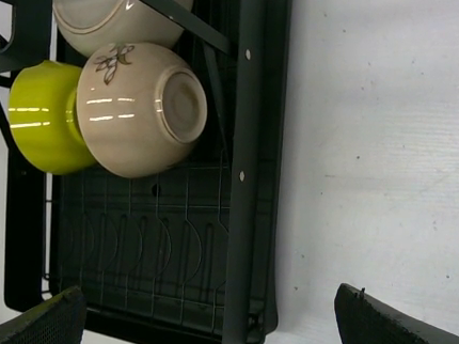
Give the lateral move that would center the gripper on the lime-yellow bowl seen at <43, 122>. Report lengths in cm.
15 centimeters left

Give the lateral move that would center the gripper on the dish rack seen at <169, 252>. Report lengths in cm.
5 centimeters left

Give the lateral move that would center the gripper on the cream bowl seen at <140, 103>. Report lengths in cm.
5 centimeters left

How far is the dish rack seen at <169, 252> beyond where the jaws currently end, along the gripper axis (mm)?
approximately 187 millimeters

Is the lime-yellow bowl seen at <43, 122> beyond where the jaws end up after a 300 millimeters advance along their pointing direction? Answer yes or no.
no

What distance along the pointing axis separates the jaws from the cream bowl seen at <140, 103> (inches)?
approximately 8 inches

